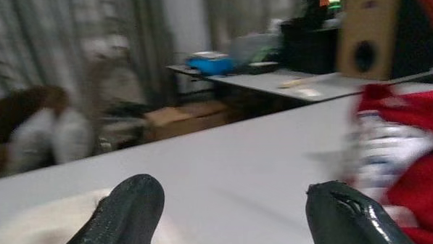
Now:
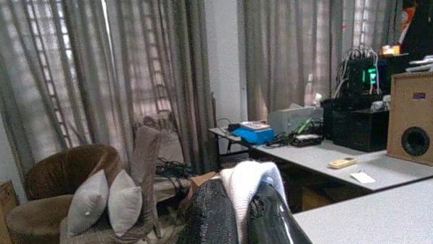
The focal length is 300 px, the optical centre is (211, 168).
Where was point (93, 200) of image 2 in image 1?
[35, 135]
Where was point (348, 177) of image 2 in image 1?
[296, 93]
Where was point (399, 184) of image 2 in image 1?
[343, 95]
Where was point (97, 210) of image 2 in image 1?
[41, 148]
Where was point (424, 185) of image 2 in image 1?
hidden
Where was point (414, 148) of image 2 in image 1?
[363, 64]
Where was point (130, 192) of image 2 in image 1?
[76, 126]
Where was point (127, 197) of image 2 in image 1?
[72, 131]
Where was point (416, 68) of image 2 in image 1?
out of view
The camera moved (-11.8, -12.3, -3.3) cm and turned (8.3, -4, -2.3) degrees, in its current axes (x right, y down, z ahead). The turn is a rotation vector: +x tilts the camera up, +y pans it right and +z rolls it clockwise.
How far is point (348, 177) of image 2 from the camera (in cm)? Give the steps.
Match in image 1: (296, 93)
Lens distortion: small
With the camera's turn undone = (296, 93) rotated by (-8.3, 4, 2.3) degrees = (319, 141)
Parallax in y = 141 - 177 = -36 px
Pixels from centre = 141 - 168 = -27 px
Depth = (focal length * move down - pixels from centre * move ahead) / parallax = (300 * (-12.3) - (-27) * (-3.3)) / (-36) = (-3690 - 89.1) / (-36) = -3779.1 / (-36) = 105.0 cm
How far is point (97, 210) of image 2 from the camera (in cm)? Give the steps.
Match in image 1: (41, 148)
Lens distortion: small
With the camera's turn undone = (41, 148) rotated by (-8.3, 4, 2.3) degrees = (68, 185)
Parallax in x = 68 - 97 = -29 px
Pixels from centre = 68 - 211 = -143 px
Depth = (focal length * move right - pixels from centre * move ahead) / parallax = (300 * (-11.8) - (-143) * (-3.3)) / (-29) = (-3540 - 471.9) / (-29) = -4011.9 / (-29) = 138.3 cm
